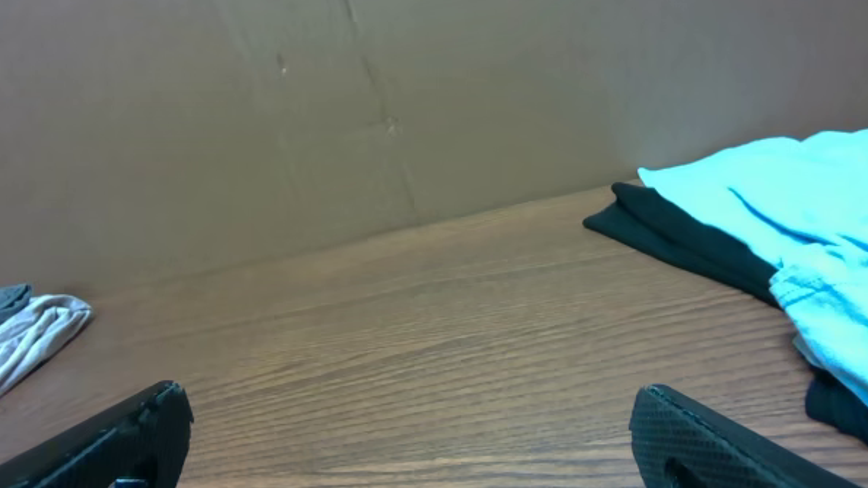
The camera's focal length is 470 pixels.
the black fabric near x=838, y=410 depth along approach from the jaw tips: 0.122 m
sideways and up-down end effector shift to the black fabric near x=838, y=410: 0.231 m right / 0.121 m down
